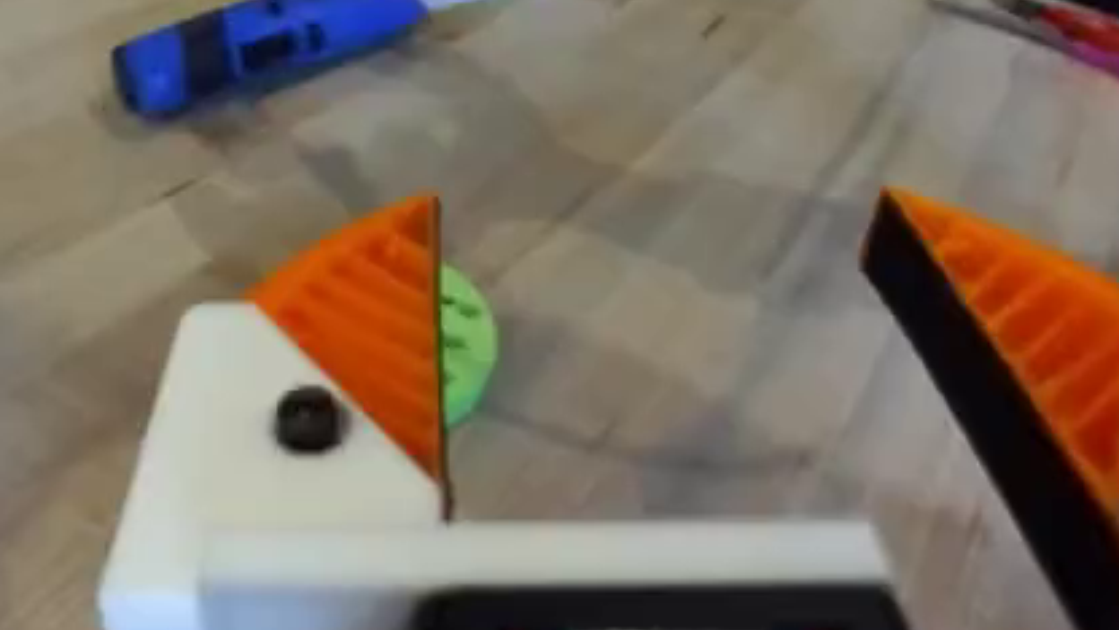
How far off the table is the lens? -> 27.9 centimeters.
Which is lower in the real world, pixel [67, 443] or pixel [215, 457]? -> Pixel [67, 443].
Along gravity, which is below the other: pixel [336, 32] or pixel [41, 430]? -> Pixel [41, 430].
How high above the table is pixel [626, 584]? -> 21.6 centimeters.
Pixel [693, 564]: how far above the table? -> 21.7 centimeters.
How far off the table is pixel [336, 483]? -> 20.7 centimeters.
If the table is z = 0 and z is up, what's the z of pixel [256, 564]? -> 20.8 centimeters.
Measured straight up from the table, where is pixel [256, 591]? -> 20.7 centimeters.
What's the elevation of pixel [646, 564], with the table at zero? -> 21.6 centimeters.
